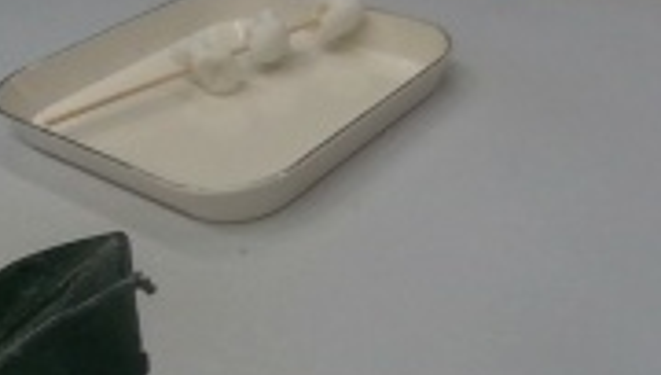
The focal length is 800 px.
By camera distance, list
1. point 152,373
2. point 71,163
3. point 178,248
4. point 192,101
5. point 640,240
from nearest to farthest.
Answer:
1. point 152,373
2. point 640,240
3. point 178,248
4. point 71,163
5. point 192,101

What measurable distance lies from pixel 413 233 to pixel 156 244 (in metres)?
0.09

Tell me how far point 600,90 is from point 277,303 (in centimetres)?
17.6

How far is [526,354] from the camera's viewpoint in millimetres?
216

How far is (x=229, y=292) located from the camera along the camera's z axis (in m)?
0.25

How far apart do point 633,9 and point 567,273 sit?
0.703 feet

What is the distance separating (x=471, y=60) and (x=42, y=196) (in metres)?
0.19

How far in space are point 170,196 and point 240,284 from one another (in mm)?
44

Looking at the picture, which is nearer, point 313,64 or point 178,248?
point 178,248

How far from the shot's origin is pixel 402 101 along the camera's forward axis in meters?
0.32

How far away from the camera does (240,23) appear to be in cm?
40.9

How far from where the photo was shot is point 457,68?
1.192 feet

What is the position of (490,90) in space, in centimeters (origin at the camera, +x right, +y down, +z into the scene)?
(7.0, -4.2, 34.3)

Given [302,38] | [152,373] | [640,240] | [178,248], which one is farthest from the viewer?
[302,38]

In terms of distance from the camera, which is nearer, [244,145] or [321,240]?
[321,240]

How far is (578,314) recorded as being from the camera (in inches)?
8.93

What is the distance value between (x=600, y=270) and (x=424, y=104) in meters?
0.12

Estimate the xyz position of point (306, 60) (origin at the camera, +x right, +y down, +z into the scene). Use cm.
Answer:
(-1.0, -5.9, 37.9)

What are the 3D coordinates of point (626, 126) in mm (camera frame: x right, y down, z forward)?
(118, -25, 308)

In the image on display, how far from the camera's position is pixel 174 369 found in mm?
230

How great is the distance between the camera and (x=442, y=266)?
0.25m

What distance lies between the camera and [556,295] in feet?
0.77
